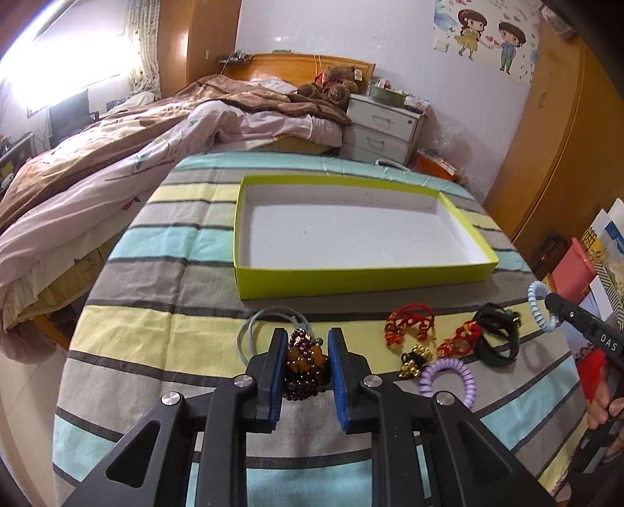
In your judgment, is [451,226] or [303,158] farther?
[303,158]

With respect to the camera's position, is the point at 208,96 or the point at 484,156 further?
the point at 208,96

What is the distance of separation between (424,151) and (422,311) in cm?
151.5

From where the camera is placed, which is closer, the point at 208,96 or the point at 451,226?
the point at 451,226

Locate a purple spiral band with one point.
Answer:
(449, 378)

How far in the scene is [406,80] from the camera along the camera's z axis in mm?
1120

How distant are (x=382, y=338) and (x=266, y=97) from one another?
4.474 feet

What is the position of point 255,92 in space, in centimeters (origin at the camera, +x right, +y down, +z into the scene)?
(-29.9, -100.1, 102.9)

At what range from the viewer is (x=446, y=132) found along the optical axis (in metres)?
1.188

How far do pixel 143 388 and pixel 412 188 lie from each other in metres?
0.369

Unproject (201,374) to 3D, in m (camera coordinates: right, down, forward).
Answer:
(-0.070, 0.066, 0.134)

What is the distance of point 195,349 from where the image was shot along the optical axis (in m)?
0.144

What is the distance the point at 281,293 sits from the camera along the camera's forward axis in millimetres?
178

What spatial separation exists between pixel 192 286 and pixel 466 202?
0.480 meters

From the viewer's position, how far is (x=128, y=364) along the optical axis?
121mm

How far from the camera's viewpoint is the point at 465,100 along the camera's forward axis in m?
0.994

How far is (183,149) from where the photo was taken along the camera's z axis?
20.18 inches

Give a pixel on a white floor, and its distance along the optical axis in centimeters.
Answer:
(357, 235), 24.9 centimeters

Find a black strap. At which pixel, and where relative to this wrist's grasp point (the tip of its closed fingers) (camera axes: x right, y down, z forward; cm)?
(499, 343), offset (19.3, 3.7, 4.8)

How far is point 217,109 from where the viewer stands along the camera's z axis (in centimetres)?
57.3
